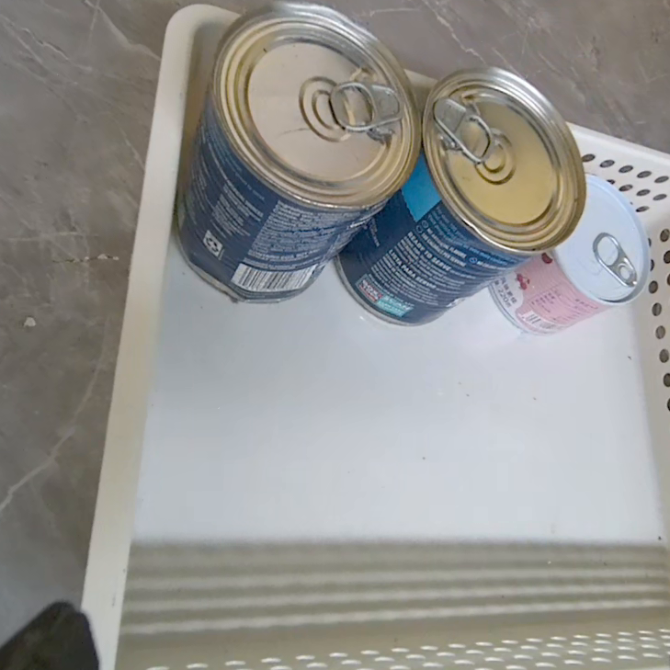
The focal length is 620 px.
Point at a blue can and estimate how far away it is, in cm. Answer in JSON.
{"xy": [490, 202], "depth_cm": 26.3}
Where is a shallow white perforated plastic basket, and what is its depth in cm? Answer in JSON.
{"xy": [440, 516], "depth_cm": 32.7}
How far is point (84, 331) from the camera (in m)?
0.28
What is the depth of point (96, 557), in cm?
18.9
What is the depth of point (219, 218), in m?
0.26
